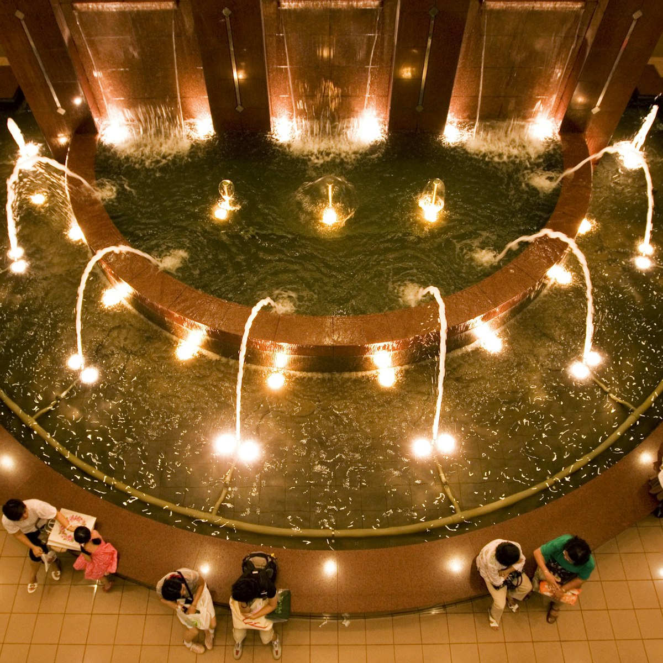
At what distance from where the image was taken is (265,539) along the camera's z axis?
5.39 meters

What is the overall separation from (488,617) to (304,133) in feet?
22.0

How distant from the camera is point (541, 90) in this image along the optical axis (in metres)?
8.39

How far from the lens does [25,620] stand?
16.8 ft

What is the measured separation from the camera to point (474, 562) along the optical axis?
5.15 meters

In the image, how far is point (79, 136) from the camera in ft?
27.2

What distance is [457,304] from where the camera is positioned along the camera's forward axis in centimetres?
640

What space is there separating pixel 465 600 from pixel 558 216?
462 cm

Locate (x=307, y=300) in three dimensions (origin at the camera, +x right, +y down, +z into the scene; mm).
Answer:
(-273, -348, 6723)

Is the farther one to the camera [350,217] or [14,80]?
[14,80]

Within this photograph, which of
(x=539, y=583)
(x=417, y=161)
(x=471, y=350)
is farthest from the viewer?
(x=417, y=161)

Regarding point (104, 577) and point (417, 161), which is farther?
point (417, 161)

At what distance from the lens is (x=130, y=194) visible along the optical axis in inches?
308

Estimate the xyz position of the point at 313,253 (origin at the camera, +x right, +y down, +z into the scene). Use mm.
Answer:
(-216, -940, 7129)

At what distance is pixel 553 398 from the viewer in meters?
6.24

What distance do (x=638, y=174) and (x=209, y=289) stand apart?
6114 millimetres

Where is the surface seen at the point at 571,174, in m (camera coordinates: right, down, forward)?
(3.16, -2.07, 7.81)

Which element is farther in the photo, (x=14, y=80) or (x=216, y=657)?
(x=14, y=80)

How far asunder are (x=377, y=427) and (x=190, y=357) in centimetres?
220

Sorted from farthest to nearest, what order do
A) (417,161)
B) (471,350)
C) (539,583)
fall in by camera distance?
1. (417,161)
2. (471,350)
3. (539,583)

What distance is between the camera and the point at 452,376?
641cm

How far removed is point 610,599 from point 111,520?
14.7ft

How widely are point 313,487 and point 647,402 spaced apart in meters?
3.54
